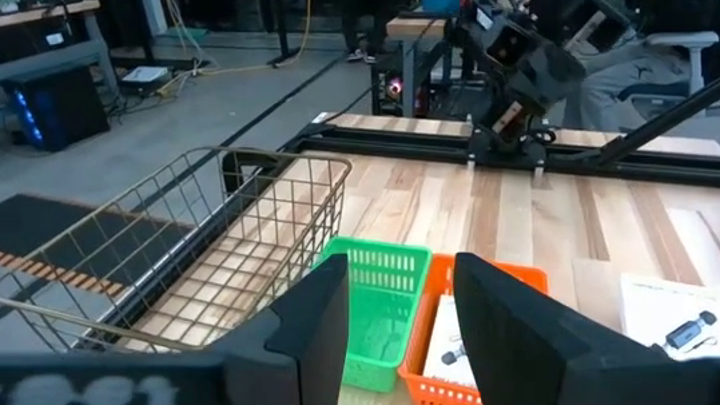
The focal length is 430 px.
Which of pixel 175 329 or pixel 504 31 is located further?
pixel 504 31

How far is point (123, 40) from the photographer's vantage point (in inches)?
184.03

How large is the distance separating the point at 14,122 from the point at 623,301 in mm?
4110

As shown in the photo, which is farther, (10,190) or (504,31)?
(10,190)

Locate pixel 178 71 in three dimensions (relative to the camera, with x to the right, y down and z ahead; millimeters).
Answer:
(-1954, -1410, 4654)

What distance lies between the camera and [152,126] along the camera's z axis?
3449mm

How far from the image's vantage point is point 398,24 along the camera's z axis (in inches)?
84.64

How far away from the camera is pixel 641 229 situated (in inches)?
22.69

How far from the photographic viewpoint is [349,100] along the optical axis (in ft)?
12.186

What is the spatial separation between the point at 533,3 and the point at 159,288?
0.560 m

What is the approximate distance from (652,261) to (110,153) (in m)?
3.306

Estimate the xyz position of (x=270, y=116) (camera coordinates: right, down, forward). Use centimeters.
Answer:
(-70.8, -67.8, 343.9)

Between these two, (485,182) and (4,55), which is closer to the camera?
(485,182)

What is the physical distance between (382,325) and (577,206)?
1.200 feet

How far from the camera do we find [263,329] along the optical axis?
0.068 meters

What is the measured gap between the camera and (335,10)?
5.066m

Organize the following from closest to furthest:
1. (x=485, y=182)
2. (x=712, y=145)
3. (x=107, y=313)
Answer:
(x=107, y=313) < (x=485, y=182) < (x=712, y=145)

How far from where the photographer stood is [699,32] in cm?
199.5

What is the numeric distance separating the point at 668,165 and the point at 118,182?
109.49 inches

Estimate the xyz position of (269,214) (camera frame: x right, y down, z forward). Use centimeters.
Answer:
(-13.3, 1.8, 64.0)

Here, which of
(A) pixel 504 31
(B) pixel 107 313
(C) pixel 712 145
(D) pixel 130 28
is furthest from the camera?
(D) pixel 130 28

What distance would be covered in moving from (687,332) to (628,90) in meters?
2.420

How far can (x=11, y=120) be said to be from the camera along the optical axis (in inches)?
128.71
